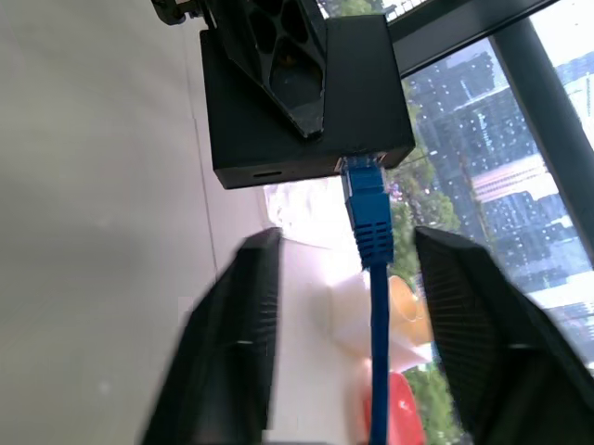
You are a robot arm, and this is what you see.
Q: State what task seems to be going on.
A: A network cable is being plugged into or unplugged from a black box.
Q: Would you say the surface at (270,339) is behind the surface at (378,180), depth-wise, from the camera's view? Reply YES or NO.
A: NO
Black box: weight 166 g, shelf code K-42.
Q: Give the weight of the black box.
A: 166 g
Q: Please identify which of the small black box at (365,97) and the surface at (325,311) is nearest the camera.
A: the small black box at (365,97)
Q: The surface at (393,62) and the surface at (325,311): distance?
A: 0.393 m
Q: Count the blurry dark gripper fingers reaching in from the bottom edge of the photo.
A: Two
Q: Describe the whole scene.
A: A black box with a blue network cable plugged into it is held by a black claw-like gripper, while two blurry dark fingers reach in on either side of the cable. A plain pale surface fills the left side, with some white, orange and red items in the background. On the right, a window speckled with droplets looks out on trees and buildings.
